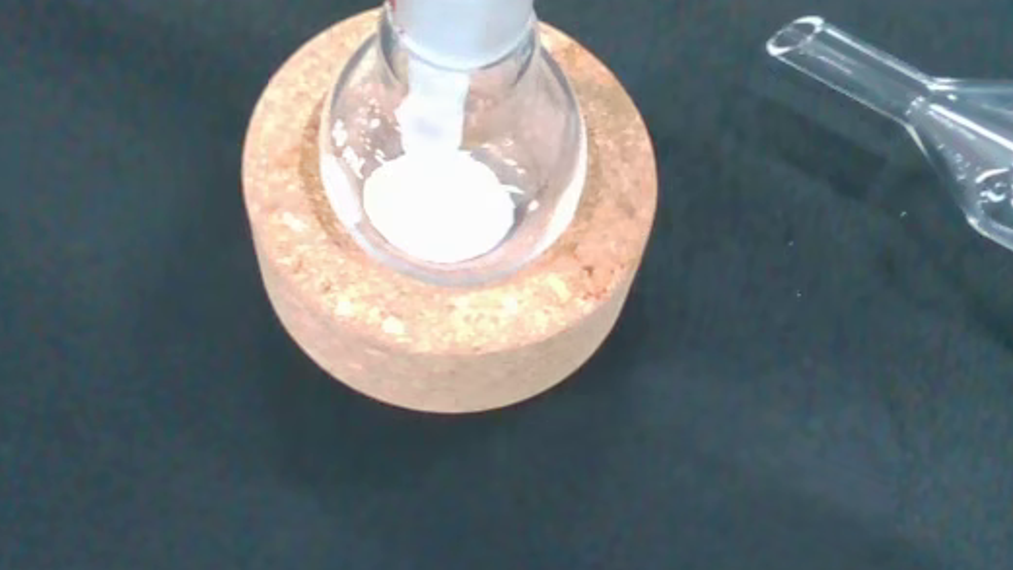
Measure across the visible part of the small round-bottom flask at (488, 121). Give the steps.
Actual size ≈ 4.8 cm
Opposite edges: (321, 121), (582, 121)
Apparent size = 582 - 321 = 261 px
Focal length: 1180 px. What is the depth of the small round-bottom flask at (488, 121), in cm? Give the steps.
Distance = focal length * actual size / apparent size = 1180 * 4.8 / 261 = 21.7 cm
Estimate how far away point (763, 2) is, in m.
0.29
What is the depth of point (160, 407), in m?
0.23
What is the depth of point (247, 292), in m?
0.24
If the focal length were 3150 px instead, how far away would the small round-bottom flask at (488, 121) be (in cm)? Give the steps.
Distance = focal length * actual size / apparent size = 3150 * 4.8 / 261 = 57.9 cm
